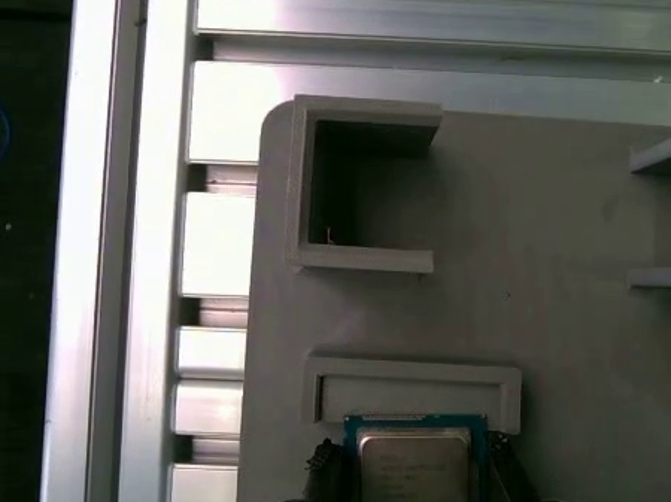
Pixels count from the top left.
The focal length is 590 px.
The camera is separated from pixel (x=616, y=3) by 6.9 inches.
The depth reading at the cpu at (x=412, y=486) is 5.8 inches.
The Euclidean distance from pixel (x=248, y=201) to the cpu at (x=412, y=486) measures 3.6 inches.
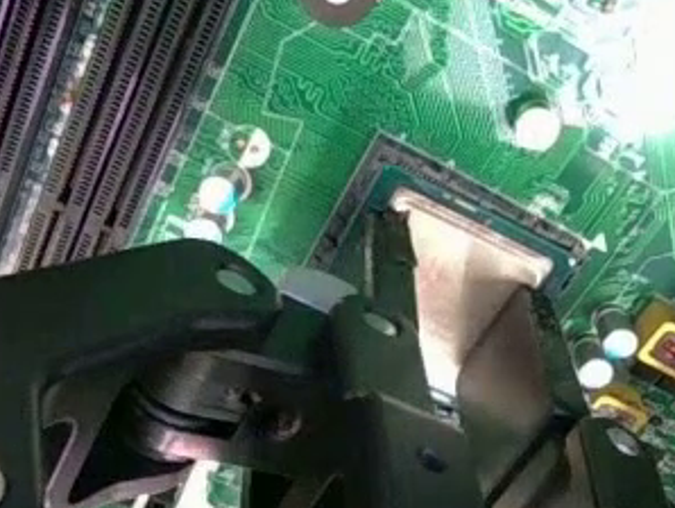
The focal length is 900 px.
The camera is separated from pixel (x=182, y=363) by 4.1 inches.
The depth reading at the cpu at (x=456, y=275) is 6.1 inches.
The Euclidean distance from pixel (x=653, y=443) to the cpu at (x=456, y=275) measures 2.4 inches.
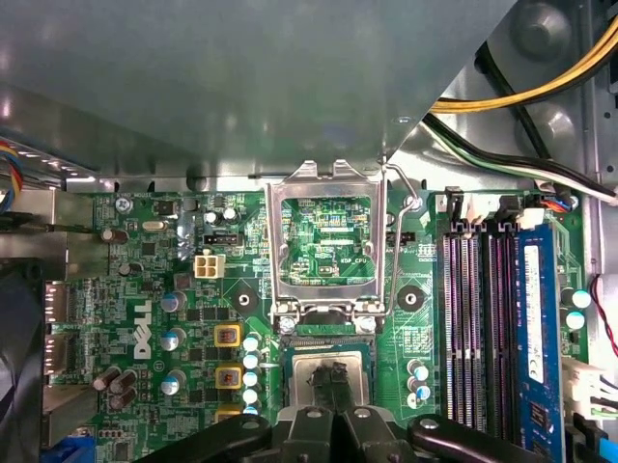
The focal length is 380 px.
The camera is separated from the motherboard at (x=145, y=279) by 6.9 inches.
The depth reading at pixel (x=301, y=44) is 2.8 inches.
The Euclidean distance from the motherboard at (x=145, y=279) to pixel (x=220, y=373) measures 2.2 inches.
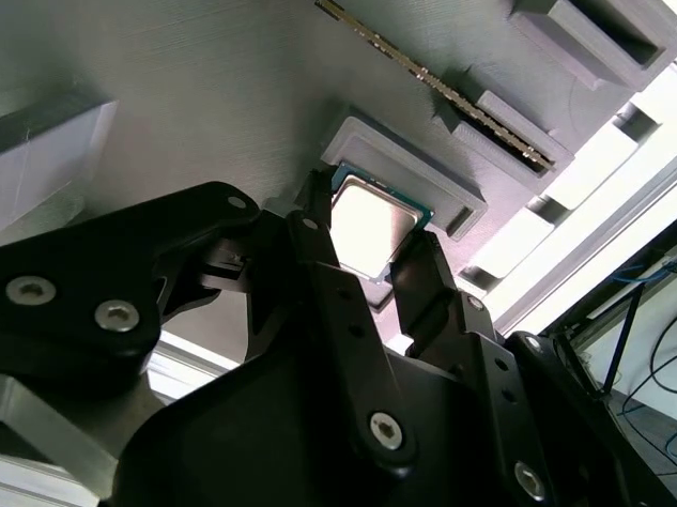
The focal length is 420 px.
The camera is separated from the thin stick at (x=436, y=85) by 4.5 inches.
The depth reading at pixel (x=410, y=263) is 5.9 inches.
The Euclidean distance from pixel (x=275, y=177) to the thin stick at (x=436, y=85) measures 2.6 inches.
